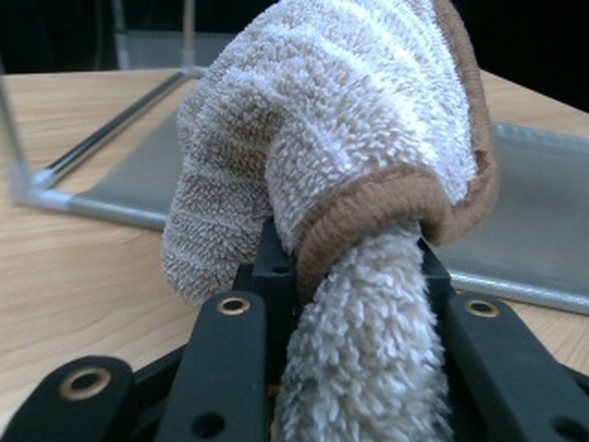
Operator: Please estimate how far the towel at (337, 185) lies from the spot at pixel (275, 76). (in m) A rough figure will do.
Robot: ~0.04 m
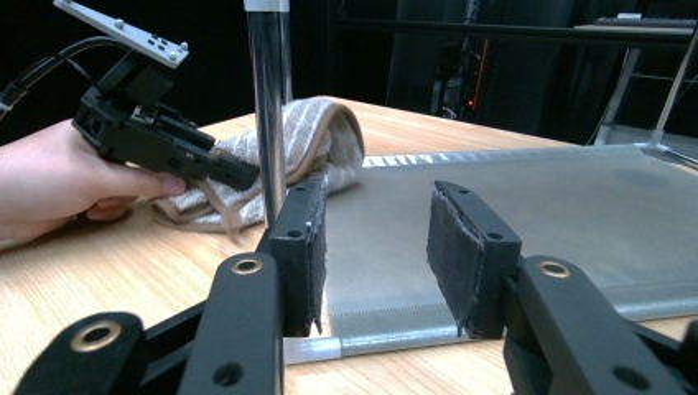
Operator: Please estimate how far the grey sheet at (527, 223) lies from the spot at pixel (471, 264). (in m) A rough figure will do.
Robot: ~0.27 m
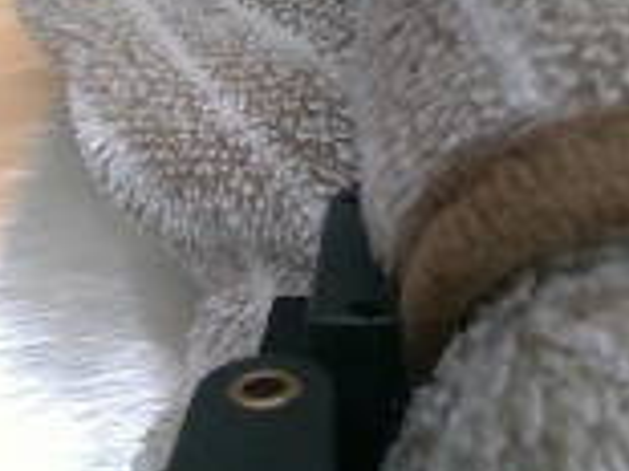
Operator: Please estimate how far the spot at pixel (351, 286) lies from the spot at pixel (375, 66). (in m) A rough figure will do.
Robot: ~0.02 m
